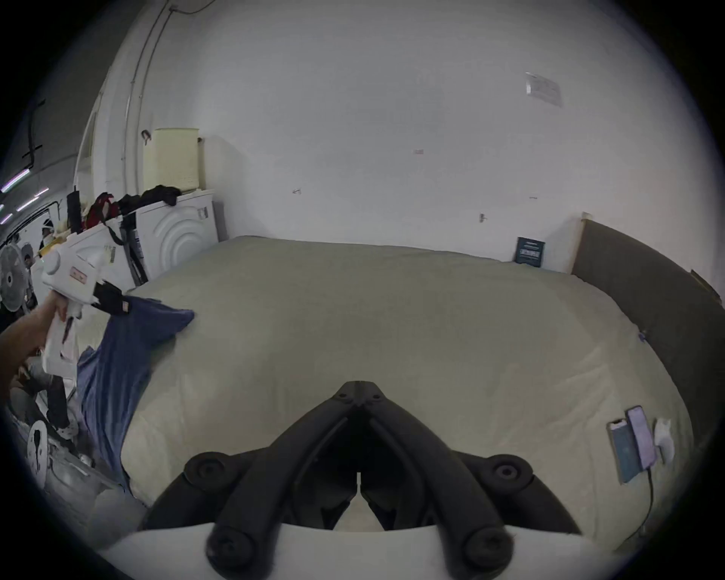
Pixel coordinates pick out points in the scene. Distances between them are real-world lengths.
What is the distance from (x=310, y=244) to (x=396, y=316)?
2.305 feet

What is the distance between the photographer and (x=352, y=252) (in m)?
0.909

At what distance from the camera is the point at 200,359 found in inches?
13.04

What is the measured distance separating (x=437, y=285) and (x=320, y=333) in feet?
1.268

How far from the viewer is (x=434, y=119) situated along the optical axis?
2.479 ft

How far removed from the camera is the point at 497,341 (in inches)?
15.59

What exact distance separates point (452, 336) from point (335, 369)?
0.249 meters

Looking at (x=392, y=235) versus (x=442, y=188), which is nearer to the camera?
(x=442, y=188)

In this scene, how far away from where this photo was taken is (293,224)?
1.115 metres

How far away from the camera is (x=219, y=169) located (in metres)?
1.021

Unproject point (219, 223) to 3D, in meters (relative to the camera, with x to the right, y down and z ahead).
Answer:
(-0.971, -0.452, 1.199)

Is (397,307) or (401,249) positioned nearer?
(397,307)

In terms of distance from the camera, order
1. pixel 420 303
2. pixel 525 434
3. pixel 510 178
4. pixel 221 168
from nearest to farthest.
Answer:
pixel 525 434 → pixel 420 303 → pixel 510 178 → pixel 221 168

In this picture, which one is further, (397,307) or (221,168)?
(221,168)

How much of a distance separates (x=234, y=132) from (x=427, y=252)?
1310 millimetres

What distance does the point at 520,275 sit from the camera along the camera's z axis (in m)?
0.713

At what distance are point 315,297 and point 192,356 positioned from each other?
33.1cm

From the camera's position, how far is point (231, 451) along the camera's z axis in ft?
0.647

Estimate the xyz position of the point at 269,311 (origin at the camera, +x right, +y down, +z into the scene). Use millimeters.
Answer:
(-226, 50, 486)

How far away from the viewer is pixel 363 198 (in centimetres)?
99.3

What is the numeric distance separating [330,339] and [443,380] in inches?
8.77

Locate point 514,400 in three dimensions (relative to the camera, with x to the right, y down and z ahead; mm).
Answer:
(254, 183, 270)

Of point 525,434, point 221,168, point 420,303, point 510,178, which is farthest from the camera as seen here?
point 221,168
